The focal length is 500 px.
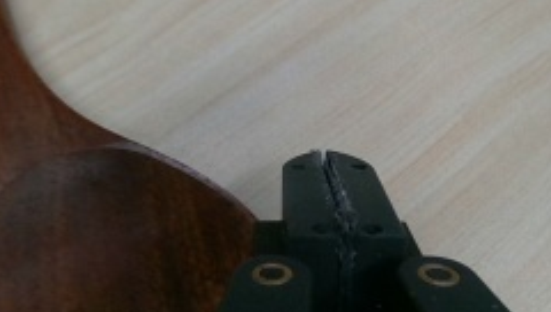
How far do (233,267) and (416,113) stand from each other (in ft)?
0.237

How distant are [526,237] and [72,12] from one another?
5.55 inches

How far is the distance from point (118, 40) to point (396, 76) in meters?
0.081

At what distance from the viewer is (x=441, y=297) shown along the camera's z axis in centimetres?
6.7

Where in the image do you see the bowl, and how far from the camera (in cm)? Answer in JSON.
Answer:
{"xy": [79, 290], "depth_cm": 9.5}

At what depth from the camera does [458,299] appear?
2.59 inches

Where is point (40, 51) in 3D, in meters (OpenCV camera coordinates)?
(-0.066, -0.029, 0.141)

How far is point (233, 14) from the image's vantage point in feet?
0.489

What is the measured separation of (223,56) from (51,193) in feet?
0.208

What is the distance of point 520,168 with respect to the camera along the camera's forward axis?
0.136 metres

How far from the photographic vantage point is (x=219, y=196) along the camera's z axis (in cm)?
10.7

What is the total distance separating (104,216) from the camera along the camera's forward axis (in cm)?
10.1

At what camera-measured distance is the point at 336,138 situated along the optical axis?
13.6 centimetres

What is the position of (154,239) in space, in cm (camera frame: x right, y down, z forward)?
(-2.4, 1.7, 9.9)

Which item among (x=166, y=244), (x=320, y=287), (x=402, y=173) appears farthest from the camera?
(x=402, y=173)

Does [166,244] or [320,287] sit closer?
[320,287]

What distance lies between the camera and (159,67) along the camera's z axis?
0.462ft

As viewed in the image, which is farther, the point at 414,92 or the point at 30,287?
the point at 414,92
